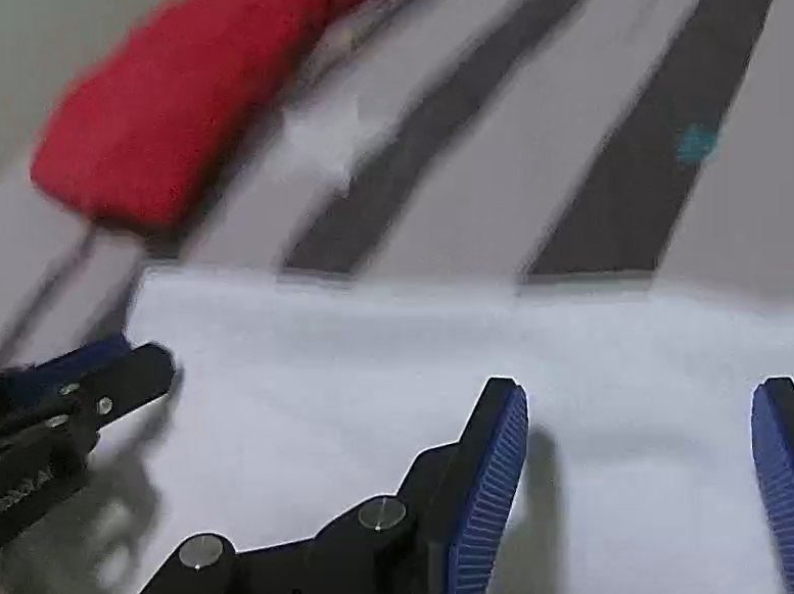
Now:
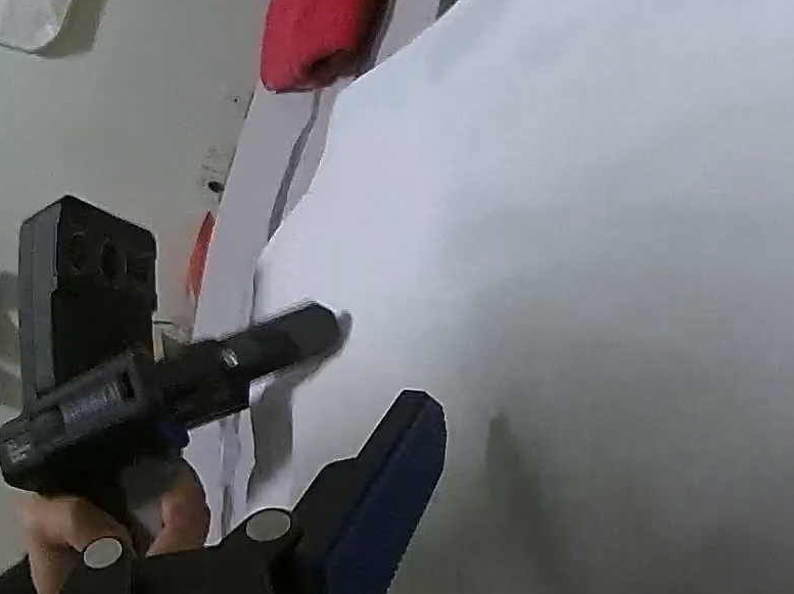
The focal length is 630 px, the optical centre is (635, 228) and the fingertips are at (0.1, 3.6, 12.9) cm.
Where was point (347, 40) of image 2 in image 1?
[162, 217]
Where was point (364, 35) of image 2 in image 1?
[180, 217]
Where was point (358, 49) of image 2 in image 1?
[167, 229]
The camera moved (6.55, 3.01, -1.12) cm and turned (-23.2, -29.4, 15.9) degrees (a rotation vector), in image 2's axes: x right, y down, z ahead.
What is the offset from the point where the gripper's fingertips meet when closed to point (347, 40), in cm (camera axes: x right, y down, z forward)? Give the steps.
Same point in image 1: (162, 217)
Lens distortion: too large to triangulate
Estimated depth ~ 30.0 cm
Right of the camera ~ -15.3 cm
Down from the camera ~ -10.0 cm
Offset = (right, down, depth) - fingertips = (-15.3, -10.0, 30.0) - (0.1, 3.6, 12.9) = (-15.4, -13.6, 17.1) cm
Would the fingertips close on that exact spot? no
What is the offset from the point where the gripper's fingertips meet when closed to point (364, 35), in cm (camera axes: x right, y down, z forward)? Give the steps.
Same point in image 1: (180, 217)
Lens distortion: too large to triangulate
Estimated depth ~ 30.6 cm
Right of the camera ~ -14.6 cm
Down from the camera ~ -10.4 cm
Offset = (right, down, depth) - fingertips = (-14.6, -10.4, 30.6) - (0.1, 3.6, 12.9) = (-14.7, -14.0, 17.7) cm
Would the fingertips close on that exact spot? no
